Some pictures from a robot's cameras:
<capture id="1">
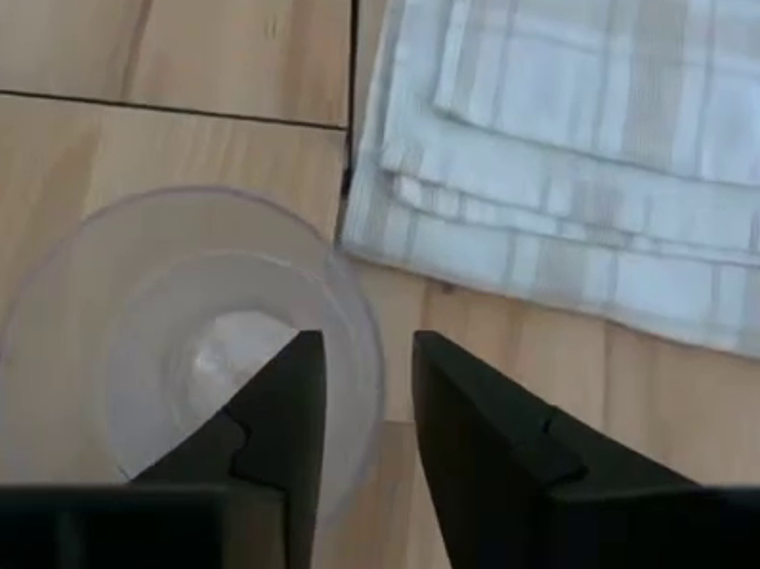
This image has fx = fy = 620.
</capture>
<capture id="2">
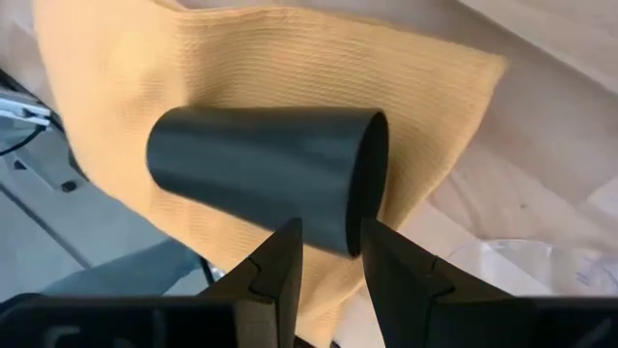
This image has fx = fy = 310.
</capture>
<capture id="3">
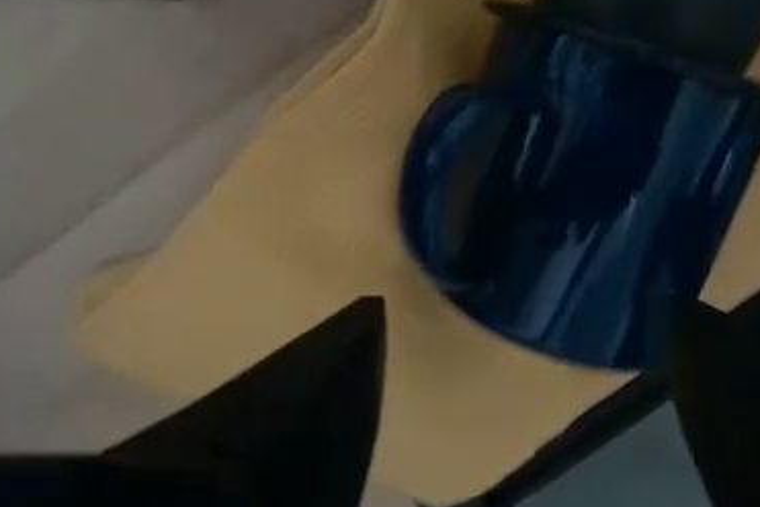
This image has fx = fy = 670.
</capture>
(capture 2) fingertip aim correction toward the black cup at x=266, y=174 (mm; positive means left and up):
(+30, +5)
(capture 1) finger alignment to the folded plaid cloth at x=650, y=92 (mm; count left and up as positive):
(-117, +29)
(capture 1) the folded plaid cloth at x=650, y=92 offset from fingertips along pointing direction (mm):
148
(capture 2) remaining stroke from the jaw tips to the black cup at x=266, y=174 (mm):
41
